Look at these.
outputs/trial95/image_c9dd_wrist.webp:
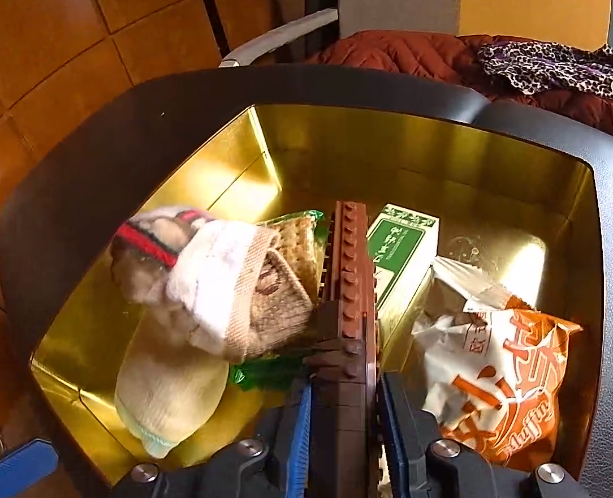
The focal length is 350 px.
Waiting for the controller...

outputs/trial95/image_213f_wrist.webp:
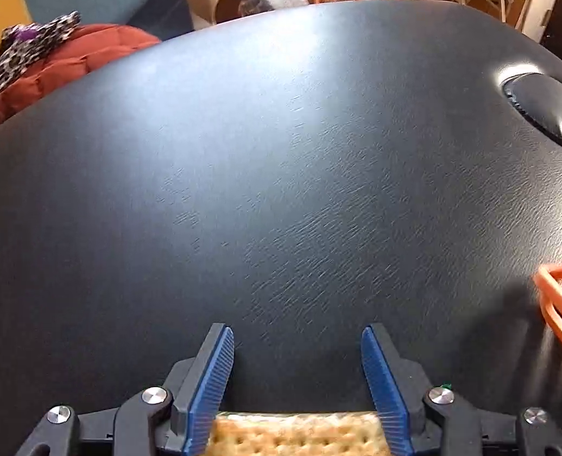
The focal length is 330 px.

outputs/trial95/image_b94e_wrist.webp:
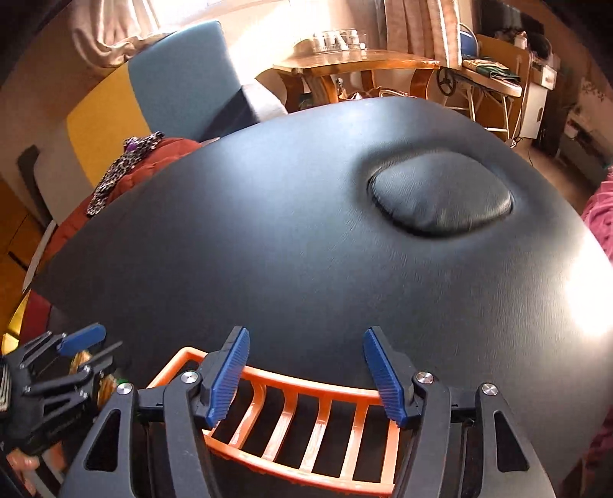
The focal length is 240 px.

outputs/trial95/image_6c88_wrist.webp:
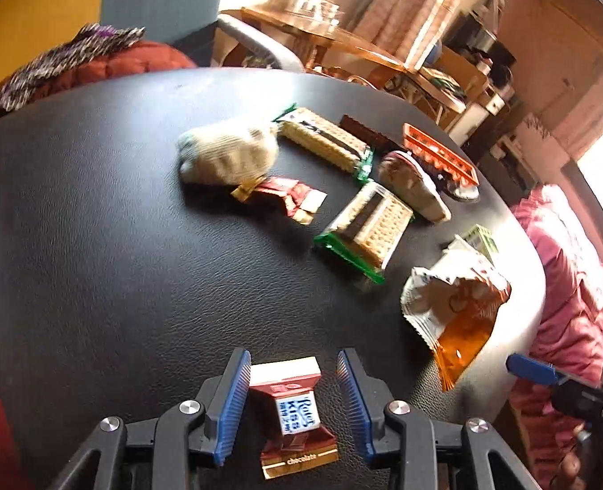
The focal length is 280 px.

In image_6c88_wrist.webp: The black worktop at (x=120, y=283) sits thirteen centimetres from the camera.
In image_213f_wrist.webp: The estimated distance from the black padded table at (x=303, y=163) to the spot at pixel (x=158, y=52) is twenty-one centimetres.
